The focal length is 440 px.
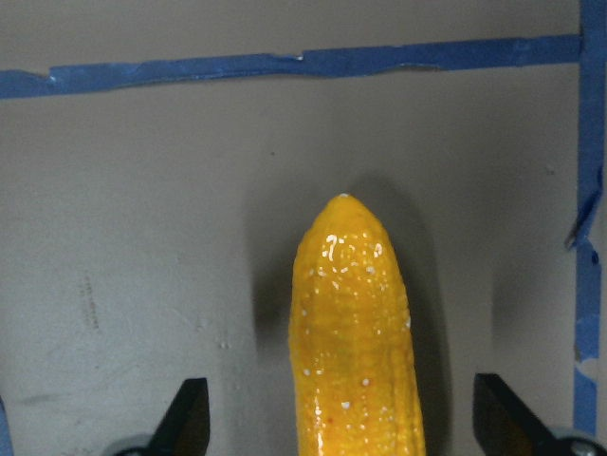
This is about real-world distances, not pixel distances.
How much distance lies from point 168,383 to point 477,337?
0.122 metres

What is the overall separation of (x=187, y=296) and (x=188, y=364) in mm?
27

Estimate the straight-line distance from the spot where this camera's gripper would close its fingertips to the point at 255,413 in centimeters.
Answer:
3.8

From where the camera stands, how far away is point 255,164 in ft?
0.522

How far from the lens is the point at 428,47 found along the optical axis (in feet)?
0.508

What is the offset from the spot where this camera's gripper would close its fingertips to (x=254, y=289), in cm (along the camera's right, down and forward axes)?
(-3.1, -3.6, 0.6)

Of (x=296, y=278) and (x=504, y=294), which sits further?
(x=504, y=294)

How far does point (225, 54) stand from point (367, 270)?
0.293 feet

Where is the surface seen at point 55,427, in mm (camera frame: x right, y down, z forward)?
(-100, 80, 172)

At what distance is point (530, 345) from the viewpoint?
0.565ft

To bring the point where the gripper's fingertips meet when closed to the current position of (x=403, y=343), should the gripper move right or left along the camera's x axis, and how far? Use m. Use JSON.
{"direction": "right", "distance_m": 0.019}

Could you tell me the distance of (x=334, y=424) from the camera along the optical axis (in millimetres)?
134

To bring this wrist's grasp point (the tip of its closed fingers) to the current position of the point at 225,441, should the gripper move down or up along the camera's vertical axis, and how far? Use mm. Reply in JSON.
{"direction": "down", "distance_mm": 26}

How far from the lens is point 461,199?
0.163 m

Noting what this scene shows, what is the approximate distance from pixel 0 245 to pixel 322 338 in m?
0.124

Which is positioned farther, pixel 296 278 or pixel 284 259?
pixel 284 259

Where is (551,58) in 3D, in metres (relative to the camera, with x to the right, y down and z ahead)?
(0.087, -0.060, 0.157)

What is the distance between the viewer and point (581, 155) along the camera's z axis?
0.162m

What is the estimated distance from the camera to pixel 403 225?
16.4cm

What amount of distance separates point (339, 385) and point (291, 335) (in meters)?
0.022

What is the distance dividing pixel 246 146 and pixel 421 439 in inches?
4.54

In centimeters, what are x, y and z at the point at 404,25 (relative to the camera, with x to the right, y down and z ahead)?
(3.3, -7.0, 15.4)

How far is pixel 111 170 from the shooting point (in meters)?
0.158

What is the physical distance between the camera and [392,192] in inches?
6.38
